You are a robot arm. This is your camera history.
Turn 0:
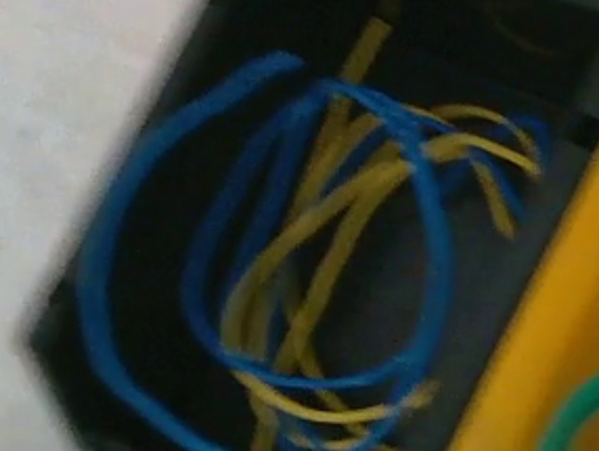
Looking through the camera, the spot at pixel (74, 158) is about 35.3 cm away.
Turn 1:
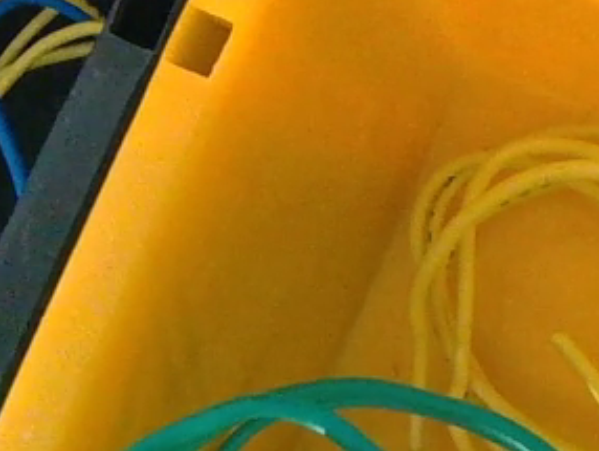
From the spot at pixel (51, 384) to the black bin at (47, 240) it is 1.7 cm.
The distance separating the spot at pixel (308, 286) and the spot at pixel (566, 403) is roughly 5.1 cm.
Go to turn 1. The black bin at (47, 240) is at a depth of 10.3 cm.
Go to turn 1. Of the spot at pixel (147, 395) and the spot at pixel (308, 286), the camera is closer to the spot at pixel (147, 395).
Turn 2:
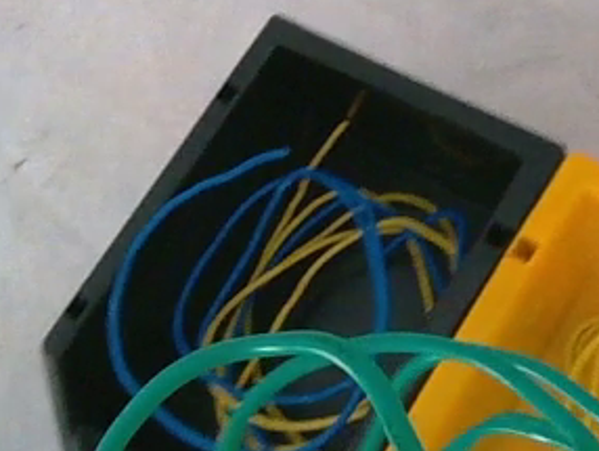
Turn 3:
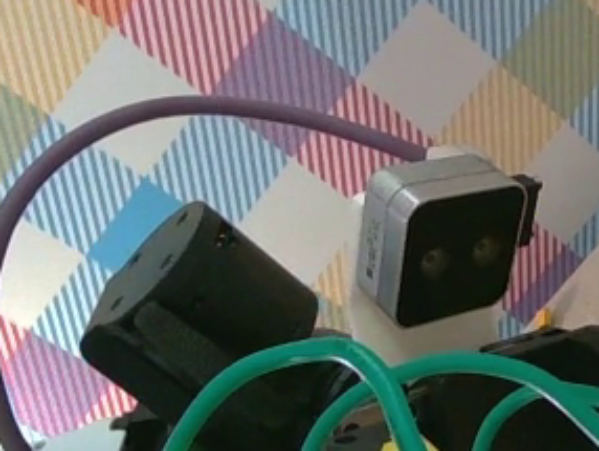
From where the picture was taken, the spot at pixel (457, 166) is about 23.3 cm away.
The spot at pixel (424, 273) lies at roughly 22.7 cm from the camera.
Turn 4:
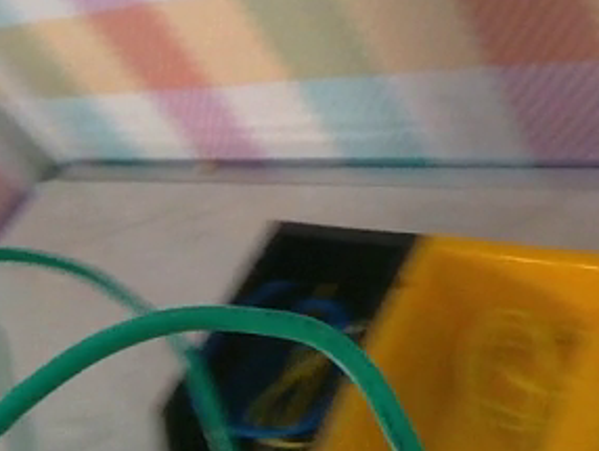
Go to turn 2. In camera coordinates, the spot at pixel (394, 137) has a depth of 30.8 cm.
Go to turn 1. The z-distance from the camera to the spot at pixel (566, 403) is 14.2 cm.
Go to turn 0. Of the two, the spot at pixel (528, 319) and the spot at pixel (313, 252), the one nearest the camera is the spot at pixel (528, 319).
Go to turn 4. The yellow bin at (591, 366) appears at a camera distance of 35.7 cm.
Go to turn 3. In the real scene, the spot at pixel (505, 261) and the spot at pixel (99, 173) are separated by 52.5 cm, point to point.
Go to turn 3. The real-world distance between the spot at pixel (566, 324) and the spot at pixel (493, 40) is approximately 25.0 cm.
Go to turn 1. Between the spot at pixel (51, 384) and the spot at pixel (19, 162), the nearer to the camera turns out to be the spot at pixel (51, 384).
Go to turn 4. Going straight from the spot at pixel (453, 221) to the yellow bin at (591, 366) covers 22.5 cm.
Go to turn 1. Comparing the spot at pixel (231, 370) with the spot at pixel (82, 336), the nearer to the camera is the spot at pixel (82, 336).
